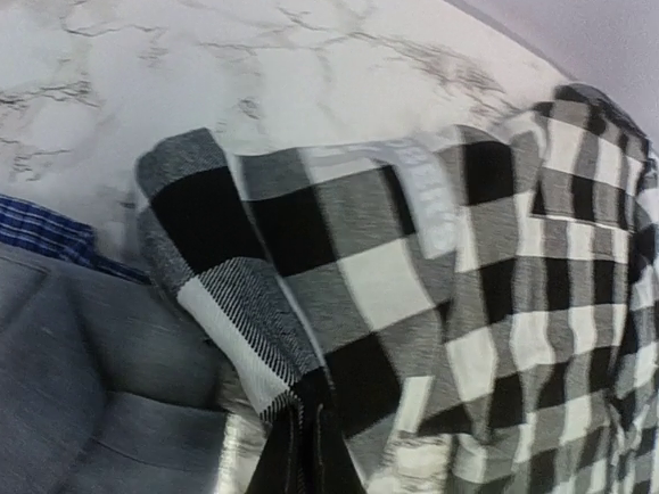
Operator: In the end effector frame, what up/down move lines me up with the cloth at (11, 221)?
(A) up by 3.8 cm
(B) down by 3.8 cm
Robot: A
Operator: Exercise: find the lateral displacement from the fingertips to the cloth at (11, 221).
(A) left by 11.8 cm
(B) right by 11.8 cm
Robot: A
